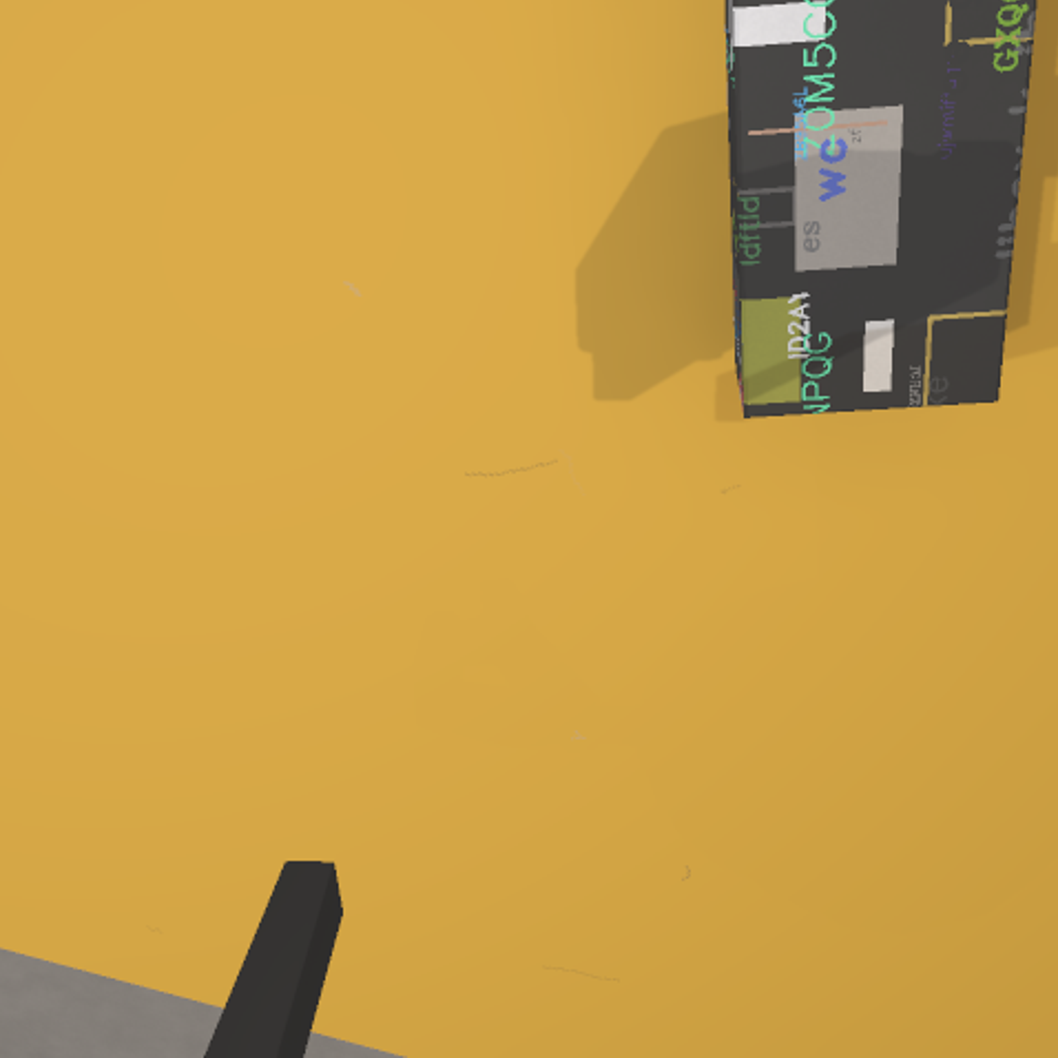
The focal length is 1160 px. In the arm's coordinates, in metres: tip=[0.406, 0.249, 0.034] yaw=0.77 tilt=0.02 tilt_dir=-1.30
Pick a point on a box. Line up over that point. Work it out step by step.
Box: pixel (873, 195)
Where the gripper would land: (680, 478)
Gap right in the image ≈ 0.031 m
Gap up in the image ≈ 0.070 m
Image right, in the arm's axes = (cos(yaw), sin(yaw)) = (cos(0.77), sin(0.77)) = (0.718, 0.696)
Image up, in the arm's axes = (-sin(yaw), cos(yaw)) = (-0.696, 0.718)
Move = gap right × image right + gap up × image up = 0.031 × (0.718, 0.696) + 0.070 × (-0.696, 0.718) = (-0.026, 0.072) m
Goal = tip + move = (0.406, 0.249) + (-0.026, 0.072) = (0.380, 0.321) m
Length of the move = √((-0.026)² + 0.072²) = 0.077 m
Lined up before the move (within 0.02 m)? 0.077 ≥ 0.02, so no
